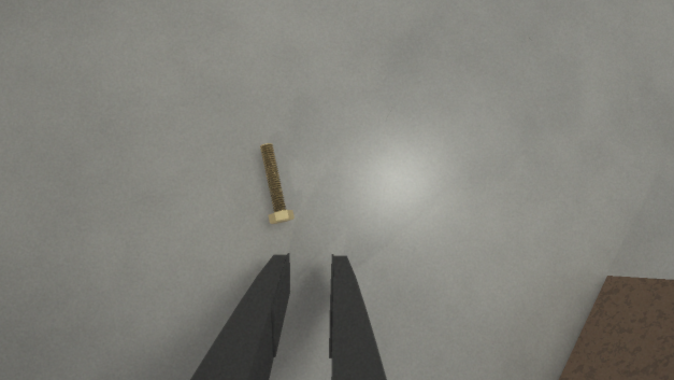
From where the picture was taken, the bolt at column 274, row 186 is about 13cm away.
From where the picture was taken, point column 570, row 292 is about 15cm away.
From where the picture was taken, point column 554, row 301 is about 15cm away.
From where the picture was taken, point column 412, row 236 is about 14cm away.
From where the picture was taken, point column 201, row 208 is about 13cm away.
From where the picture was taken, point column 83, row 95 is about 13cm away.
